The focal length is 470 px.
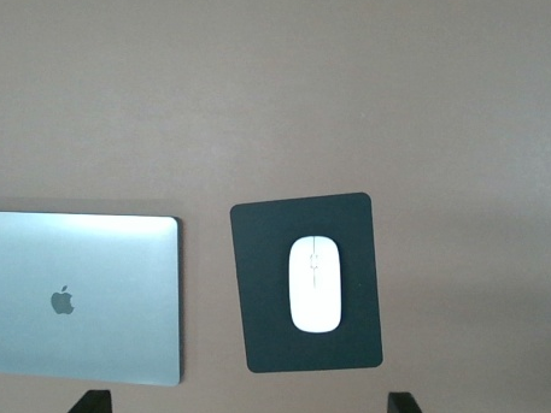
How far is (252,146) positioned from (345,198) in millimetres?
123

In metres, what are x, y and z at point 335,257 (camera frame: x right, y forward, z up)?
(0.068, 0.525, -0.058)

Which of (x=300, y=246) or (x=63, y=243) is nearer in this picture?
(x=300, y=246)

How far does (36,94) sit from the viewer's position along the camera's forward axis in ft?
1.889

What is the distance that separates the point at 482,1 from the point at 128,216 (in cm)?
46.5

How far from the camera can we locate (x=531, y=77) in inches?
19.98

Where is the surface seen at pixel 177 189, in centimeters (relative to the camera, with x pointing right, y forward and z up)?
(-11.6, 56.1, 1.9)

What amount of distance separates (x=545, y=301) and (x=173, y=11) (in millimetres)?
538

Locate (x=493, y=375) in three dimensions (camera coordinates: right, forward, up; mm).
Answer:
(255, 528, -197)

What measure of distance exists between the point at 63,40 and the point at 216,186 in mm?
252

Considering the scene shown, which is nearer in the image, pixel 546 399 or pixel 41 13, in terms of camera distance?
pixel 546 399

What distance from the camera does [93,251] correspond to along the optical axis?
1.869 ft

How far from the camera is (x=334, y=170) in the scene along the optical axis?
0.538 meters

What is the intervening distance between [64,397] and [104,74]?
0.416m

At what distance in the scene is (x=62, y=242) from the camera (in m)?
0.575

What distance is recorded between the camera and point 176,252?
1.819 ft

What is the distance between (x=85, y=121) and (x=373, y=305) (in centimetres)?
40.8

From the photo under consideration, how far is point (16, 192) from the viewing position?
1.924ft

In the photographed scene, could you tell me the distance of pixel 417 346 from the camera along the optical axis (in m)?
0.537

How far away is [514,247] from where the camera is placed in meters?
0.518

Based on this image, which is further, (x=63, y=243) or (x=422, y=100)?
(x=63, y=243)
